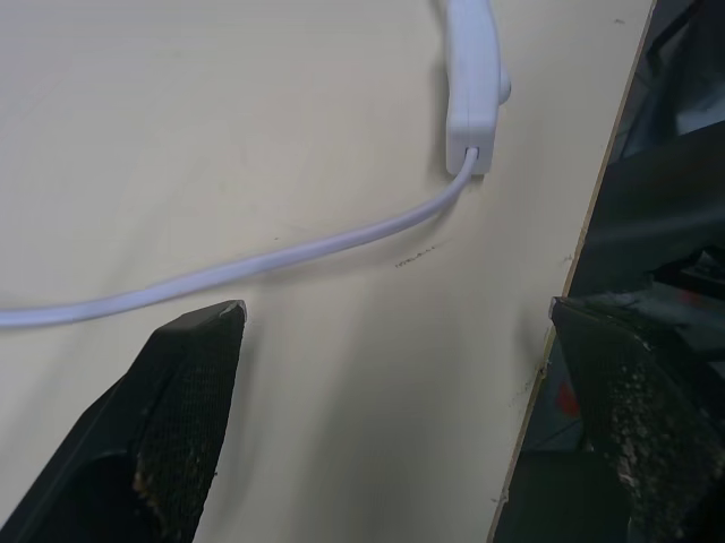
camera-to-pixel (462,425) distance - 0.111 metres
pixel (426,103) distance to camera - 0.158 metres
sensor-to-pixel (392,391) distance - 0.116 metres
